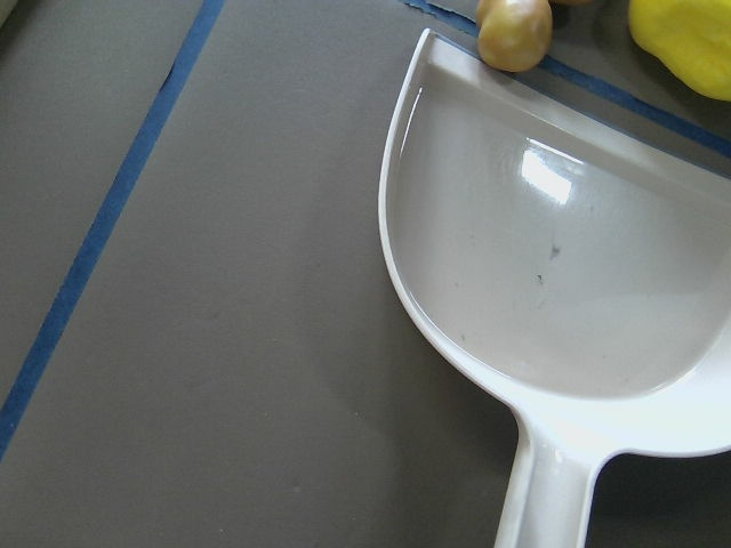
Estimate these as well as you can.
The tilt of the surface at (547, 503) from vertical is 81 degrees.
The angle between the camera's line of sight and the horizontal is 80 degrees.
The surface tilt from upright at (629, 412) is 16 degrees.
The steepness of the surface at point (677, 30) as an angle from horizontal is 71 degrees.
